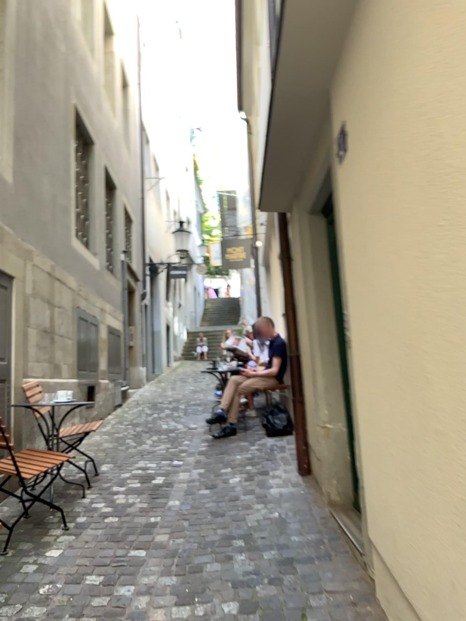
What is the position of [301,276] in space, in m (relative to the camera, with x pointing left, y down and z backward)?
(-0.51, -0.25, -4.02)

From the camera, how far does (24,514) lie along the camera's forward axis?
3535 millimetres

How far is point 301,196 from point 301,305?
863mm

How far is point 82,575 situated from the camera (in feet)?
9.00

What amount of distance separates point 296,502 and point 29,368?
8.51ft

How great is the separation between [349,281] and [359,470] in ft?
3.02

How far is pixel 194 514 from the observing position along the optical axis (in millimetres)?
3553

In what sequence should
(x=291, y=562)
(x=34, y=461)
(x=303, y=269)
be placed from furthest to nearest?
1. (x=303, y=269)
2. (x=34, y=461)
3. (x=291, y=562)

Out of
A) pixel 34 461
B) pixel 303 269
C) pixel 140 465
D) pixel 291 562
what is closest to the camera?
pixel 291 562

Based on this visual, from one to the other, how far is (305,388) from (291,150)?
67.8 inches

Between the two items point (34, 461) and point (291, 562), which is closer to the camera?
point (291, 562)

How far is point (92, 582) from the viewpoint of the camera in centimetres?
266

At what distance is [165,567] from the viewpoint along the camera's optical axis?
2789mm

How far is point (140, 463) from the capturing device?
4926mm

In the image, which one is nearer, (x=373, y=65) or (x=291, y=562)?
(x=373, y=65)

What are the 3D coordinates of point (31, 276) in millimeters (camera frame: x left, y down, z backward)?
(1839, -292, -4754)

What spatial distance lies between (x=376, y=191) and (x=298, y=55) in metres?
0.88

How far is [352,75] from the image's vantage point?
2.21m

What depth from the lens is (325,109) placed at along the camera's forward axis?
274 centimetres

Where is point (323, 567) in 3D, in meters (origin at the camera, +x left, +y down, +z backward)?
(-0.45, 1.32, -2.67)

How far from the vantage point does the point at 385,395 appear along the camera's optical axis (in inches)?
77.1

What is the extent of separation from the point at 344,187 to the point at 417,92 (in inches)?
39.7

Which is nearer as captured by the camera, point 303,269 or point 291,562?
point 291,562
